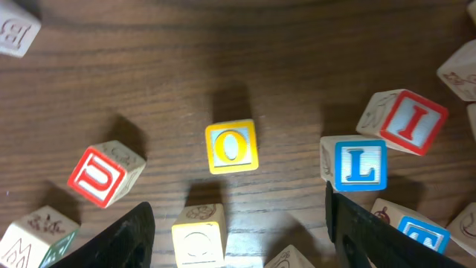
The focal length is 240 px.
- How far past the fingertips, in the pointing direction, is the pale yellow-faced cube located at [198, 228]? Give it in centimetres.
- 4.0 cm
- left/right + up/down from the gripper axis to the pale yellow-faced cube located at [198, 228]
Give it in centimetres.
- 2.3 cm to the left and 4.5 cm down
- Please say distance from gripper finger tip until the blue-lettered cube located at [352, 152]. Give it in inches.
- 3.4 in
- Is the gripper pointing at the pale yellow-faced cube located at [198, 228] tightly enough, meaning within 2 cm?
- Nope
